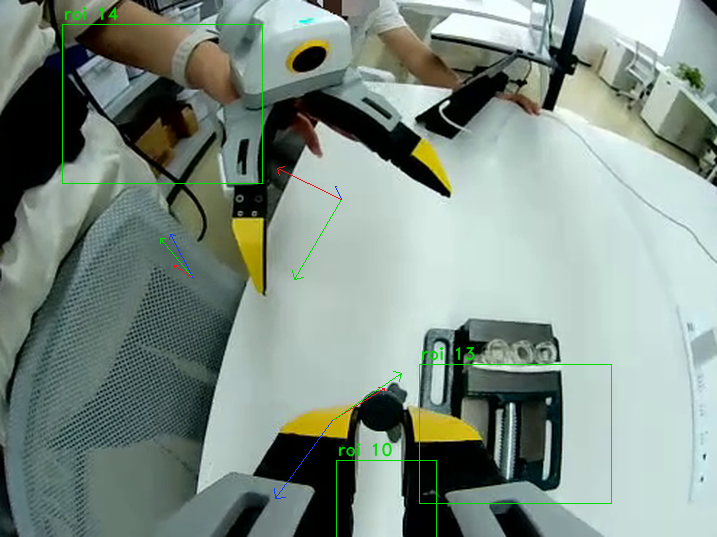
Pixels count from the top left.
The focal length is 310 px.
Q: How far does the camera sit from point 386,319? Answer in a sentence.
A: Point 386,319 sits 10.9 in from the camera.
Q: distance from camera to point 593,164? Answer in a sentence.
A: From the lens, point 593,164 is about 15.9 in away.
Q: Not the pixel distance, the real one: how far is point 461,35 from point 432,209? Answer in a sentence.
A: The segment joining point 461,35 and point 432,209 has a length of 18.3 in.
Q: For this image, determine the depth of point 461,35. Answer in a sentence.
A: In camera coordinates, point 461,35 has a depth of 19.1 in.
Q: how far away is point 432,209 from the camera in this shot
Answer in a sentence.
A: Along the camera's viewing axis, point 432,209 is 13.7 in out.
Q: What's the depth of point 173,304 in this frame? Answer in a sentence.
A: Point 173,304 is at a depth of 9.9 in.
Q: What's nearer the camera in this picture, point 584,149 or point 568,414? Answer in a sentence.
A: Between point 568,414 and point 584,149, the nearer to the camera turns out to be point 568,414.
